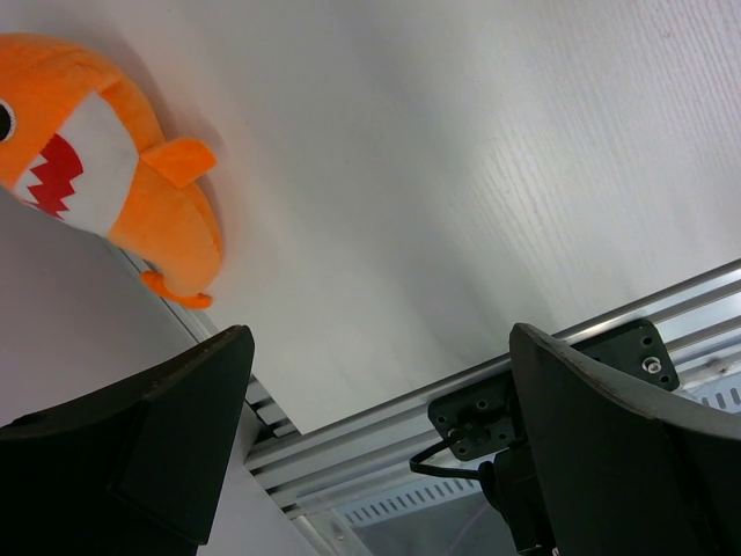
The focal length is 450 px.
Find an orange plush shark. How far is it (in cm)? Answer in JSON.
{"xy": [86, 153], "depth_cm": 26.2}
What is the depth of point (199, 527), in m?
0.11
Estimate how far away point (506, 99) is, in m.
0.30
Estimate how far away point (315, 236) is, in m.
0.36
